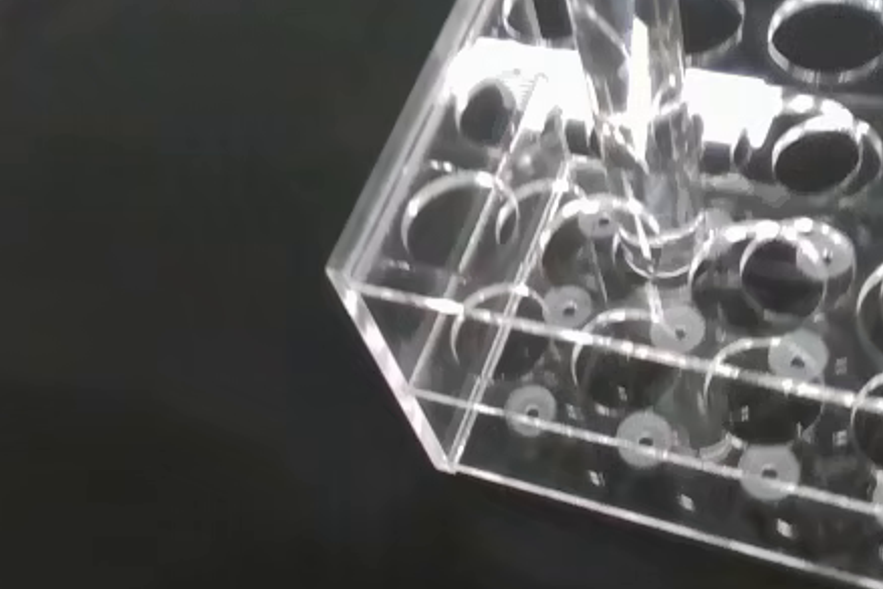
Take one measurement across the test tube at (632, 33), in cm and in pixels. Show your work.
Real size: about 1.6 cm
Opposite edges: (576, 43), (677, 26)
Apparent size = sqrt((677 - 576)^2 + (43 - 26)^2) = 102 px
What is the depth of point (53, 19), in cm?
37.3
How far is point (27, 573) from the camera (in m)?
0.265
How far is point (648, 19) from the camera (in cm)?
18.9
